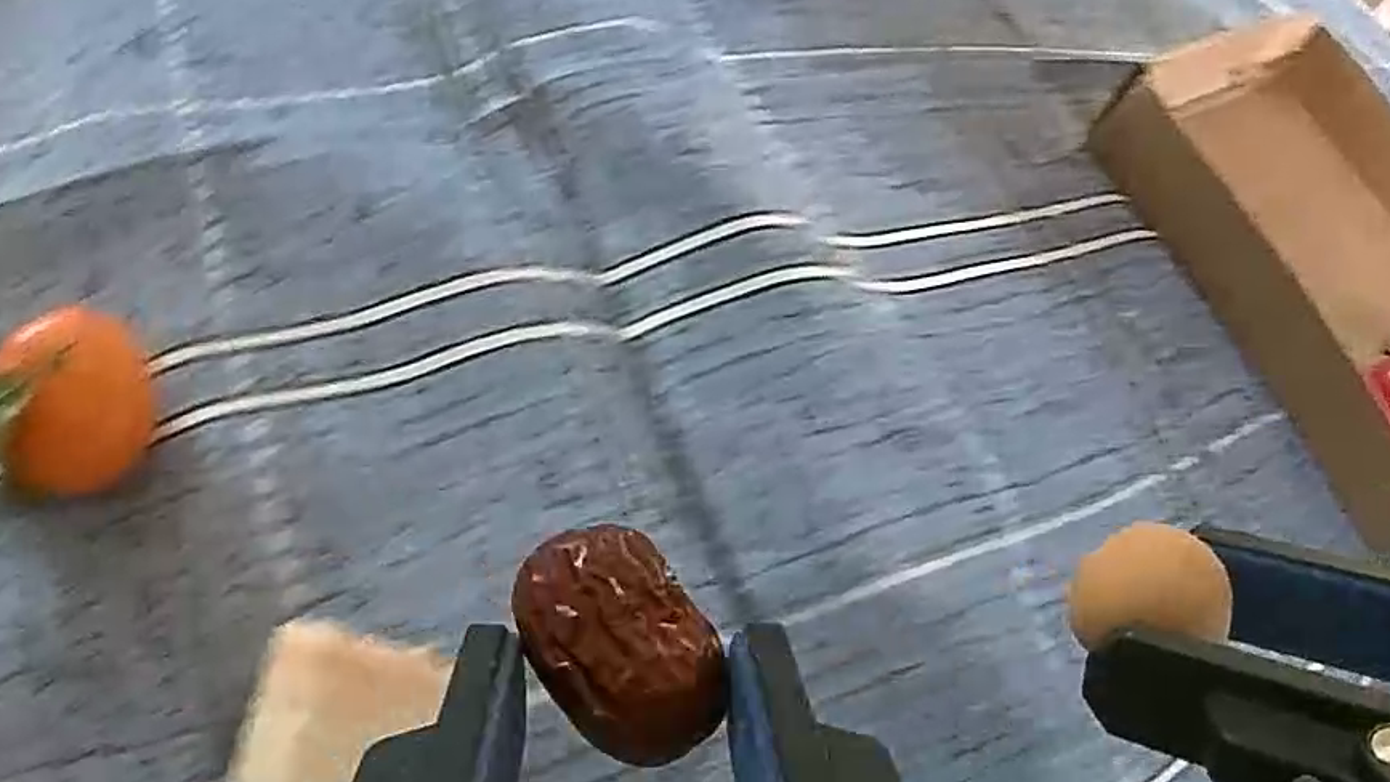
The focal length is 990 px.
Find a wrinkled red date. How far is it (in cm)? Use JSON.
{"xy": [621, 648], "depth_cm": 11.6}
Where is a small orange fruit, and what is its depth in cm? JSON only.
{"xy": [60, 409], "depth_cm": 15.3}
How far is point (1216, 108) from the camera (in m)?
0.338
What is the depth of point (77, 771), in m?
0.147
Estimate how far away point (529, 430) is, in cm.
20.0
